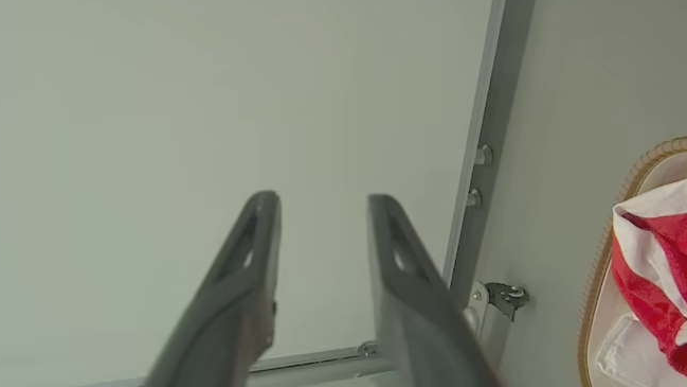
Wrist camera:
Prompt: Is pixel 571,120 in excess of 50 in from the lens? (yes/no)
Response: no

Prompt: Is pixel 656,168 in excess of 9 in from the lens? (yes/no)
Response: yes

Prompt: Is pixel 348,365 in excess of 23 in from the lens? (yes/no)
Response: yes

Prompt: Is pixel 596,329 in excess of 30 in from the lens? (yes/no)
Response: no

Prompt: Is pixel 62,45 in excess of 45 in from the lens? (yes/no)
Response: no

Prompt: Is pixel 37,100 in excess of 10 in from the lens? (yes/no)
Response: yes

